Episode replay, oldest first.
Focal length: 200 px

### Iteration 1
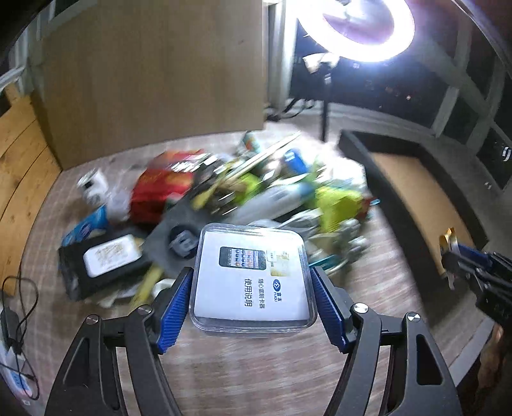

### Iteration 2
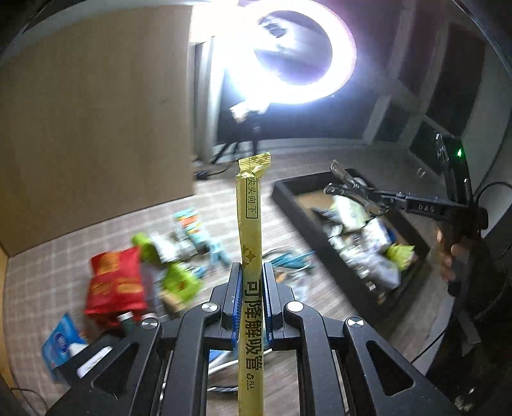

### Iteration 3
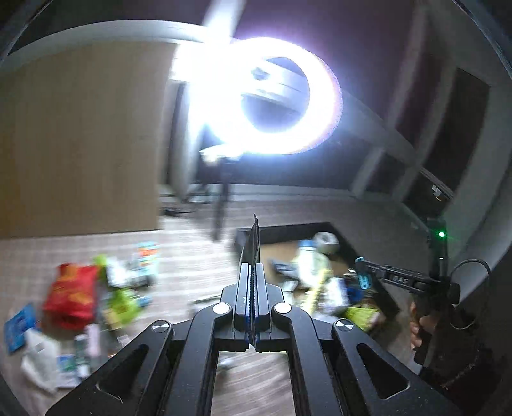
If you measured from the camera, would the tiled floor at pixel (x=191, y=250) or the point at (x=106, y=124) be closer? It looks like the point at (x=106, y=124) is nearer.
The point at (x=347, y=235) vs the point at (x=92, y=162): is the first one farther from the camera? Yes.
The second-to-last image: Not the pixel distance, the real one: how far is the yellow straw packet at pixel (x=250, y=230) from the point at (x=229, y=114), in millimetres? ~458 millimetres
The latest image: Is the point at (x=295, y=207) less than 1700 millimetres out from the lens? Yes.
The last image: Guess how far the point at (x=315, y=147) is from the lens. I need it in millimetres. The point at (x=315, y=147) sits about 700 millimetres away.
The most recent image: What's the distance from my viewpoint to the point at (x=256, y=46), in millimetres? That's 306 millimetres.
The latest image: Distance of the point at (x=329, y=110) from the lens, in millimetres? Estimated at 345 millimetres.
